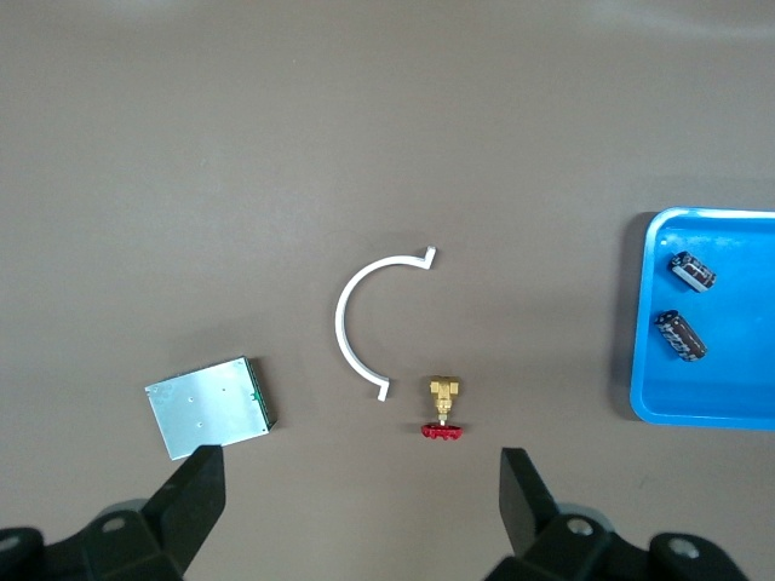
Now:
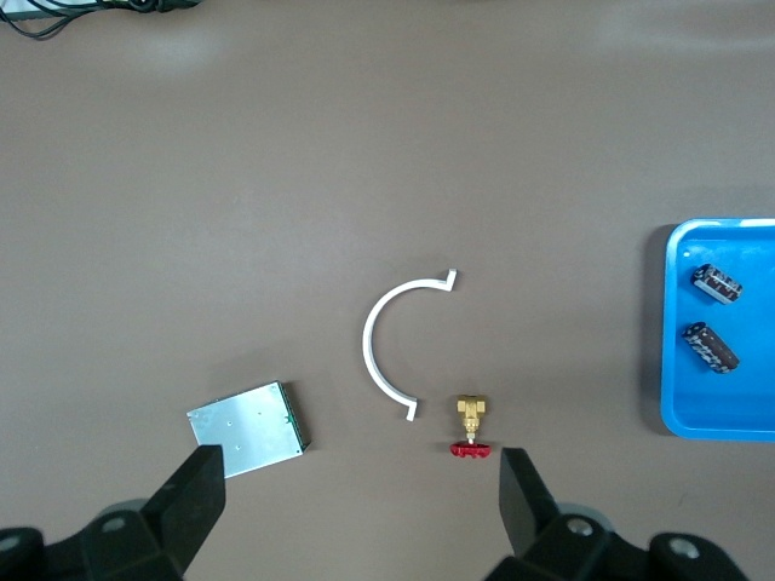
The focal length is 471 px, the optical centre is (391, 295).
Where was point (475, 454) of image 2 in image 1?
[446, 436]
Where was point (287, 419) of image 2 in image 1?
[253, 396]
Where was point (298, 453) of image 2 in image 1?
[264, 431]
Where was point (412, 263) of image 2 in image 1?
[390, 238]
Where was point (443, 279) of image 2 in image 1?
[422, 256]
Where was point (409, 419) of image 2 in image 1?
[381, 399]
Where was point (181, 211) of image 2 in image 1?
[142, 171]
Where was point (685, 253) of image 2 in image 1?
[663, 241]
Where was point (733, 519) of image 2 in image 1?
[689, 501]
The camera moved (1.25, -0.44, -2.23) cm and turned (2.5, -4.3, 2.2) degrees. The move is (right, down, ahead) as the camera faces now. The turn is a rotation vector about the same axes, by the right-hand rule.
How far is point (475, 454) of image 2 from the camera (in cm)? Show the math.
Same point in image 1: (446, 436)
Lens distortion: small
With the camera's turn undone = (446, 436) rotated by (-2.5, 4.3, -2.2) degrees = (489, 458)
Parallax in x = 489 - 475 = 14 px
Pixels from centre = 489 - 391 = 98 px
Depth = (focal length · move right - pixels from centre · move ahead) / parallax = (471 · 1.25 - 98 · (-2.23)) / 14 = (588.75 - (-218.54)) / 14 = 807.29 / 14 = 57.7 cm
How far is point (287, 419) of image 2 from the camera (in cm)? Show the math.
Same point in image 1: (253, 396)
Lens distortion: small
With the camera's turn undone = (253, 396) rotated by (-2.5, 4.3, -2.2) degrees = (294, 420)
Parallax in x = 294 - 287 = 7 px, too small to triangulate
Depth ≈ 59.4 cm
